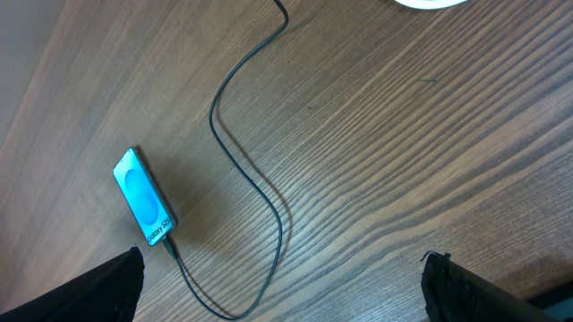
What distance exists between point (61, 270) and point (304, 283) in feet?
1.76

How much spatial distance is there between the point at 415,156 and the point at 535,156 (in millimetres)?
88

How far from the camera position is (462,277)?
75mm

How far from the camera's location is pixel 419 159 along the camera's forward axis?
10.56 inches

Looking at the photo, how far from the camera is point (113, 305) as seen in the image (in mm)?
80

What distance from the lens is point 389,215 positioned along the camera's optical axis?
28.3 centimetres

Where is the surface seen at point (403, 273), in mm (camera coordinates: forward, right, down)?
(279, 116, 110)

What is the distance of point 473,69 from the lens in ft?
0.81

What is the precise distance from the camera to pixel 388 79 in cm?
27.8

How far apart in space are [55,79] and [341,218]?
0.60 m

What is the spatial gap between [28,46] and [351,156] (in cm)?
64.8

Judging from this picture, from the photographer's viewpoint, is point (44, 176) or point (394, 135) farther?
point (44, 176)

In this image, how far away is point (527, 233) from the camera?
23.4cm

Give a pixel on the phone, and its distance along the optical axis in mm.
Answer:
(143, 197), 436 mm

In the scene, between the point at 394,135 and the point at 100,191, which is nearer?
the point at 394,135

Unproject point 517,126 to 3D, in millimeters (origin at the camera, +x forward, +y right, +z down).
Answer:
(234, 190, -27)

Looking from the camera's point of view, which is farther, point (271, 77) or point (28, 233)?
point (28, 233)

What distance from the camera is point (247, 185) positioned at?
35.8 centimetres
